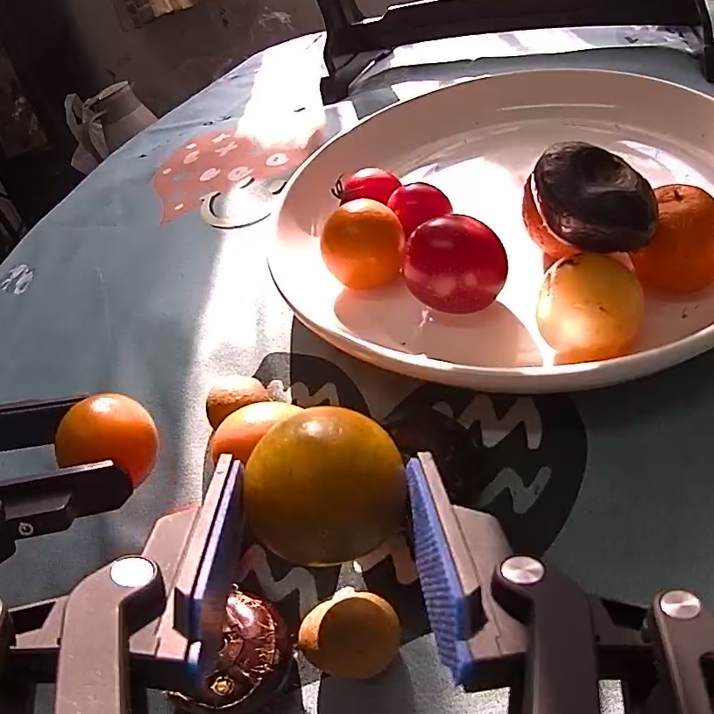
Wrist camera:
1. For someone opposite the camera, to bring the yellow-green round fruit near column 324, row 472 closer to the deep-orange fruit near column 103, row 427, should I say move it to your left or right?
Right
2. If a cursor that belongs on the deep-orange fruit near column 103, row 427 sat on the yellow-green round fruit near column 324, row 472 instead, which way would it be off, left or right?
Right
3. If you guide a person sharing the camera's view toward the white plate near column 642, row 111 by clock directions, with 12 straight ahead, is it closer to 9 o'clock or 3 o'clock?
3 o'clock
